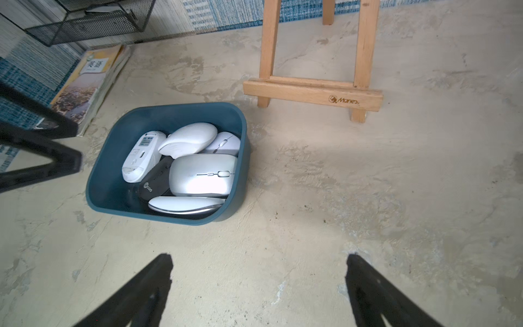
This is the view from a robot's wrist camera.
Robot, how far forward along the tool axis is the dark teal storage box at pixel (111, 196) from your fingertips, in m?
0.183 m

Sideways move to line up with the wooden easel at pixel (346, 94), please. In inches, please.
Right 4.4 in

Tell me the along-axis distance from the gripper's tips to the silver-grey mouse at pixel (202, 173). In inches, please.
6.4 in

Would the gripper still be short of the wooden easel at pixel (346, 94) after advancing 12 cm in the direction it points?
Yes

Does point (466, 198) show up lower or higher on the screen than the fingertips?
Higher

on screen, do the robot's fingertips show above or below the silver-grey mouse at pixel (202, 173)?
Below

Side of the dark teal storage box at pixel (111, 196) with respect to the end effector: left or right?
Left

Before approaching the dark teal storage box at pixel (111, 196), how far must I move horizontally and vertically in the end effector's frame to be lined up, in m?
Left 0.245 m, down 0.096 m

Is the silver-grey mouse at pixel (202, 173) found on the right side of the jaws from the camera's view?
No

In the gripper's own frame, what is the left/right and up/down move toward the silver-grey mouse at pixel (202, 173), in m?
Left 0.081 m, down 0.041 m

